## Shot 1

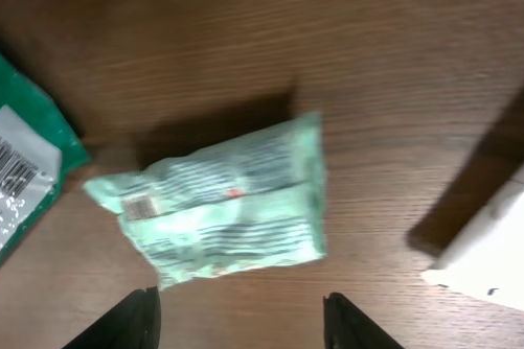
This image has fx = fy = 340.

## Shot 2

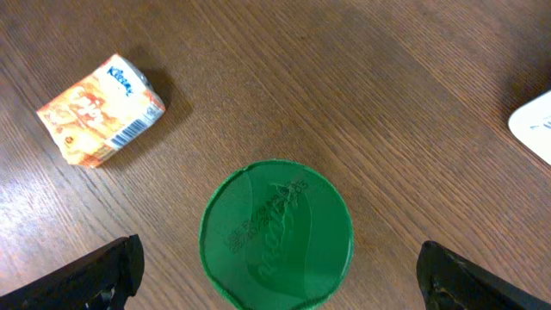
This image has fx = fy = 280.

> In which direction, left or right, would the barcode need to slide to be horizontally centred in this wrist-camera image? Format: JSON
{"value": "right"}
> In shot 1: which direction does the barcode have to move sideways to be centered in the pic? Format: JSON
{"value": "right"}
